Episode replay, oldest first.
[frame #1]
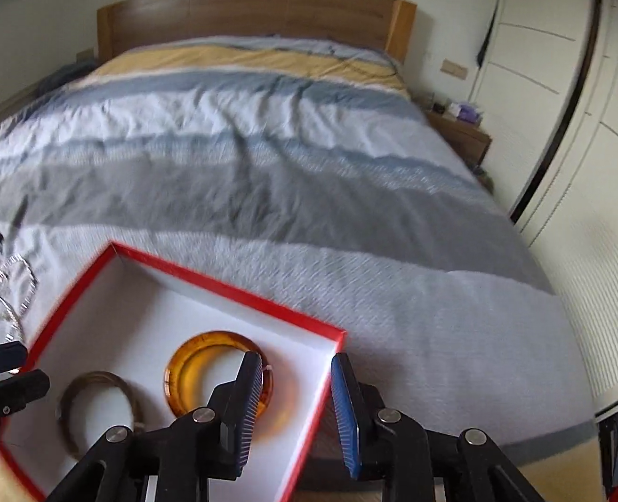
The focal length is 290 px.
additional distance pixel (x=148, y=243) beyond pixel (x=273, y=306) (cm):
7
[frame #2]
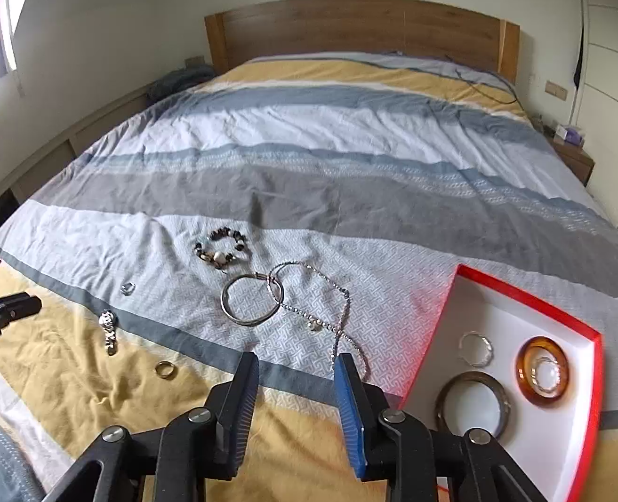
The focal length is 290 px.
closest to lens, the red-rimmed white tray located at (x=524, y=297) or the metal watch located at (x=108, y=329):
red-rimmed white tray
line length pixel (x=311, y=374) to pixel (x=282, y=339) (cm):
5
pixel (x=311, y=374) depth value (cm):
24
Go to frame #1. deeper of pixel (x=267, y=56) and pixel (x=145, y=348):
pixel (x=267, y=56)
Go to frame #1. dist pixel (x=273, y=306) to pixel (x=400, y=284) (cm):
13
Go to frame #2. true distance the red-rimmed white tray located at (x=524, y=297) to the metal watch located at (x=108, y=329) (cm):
47
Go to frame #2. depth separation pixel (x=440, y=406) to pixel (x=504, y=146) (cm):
43
